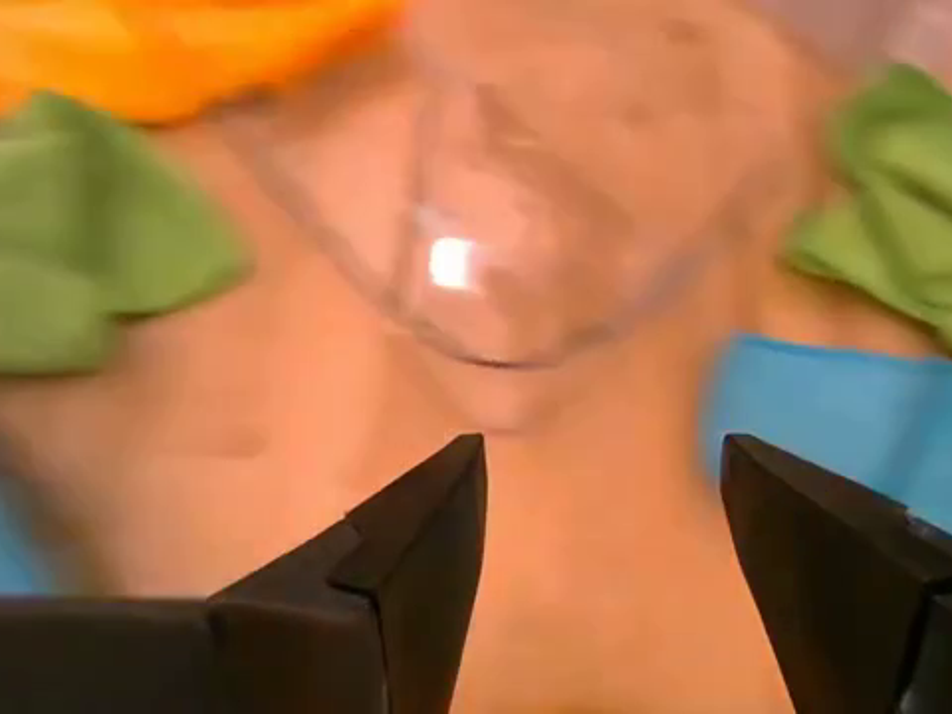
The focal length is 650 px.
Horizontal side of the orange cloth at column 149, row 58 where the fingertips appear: right
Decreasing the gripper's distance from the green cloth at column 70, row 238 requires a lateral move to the left.
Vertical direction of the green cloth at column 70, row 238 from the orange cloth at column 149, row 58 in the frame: down
